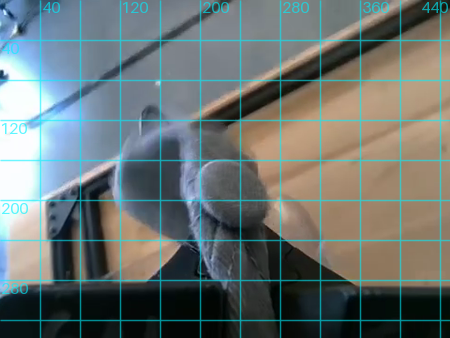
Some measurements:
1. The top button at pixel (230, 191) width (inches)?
0.8 in.
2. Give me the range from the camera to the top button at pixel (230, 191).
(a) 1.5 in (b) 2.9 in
b
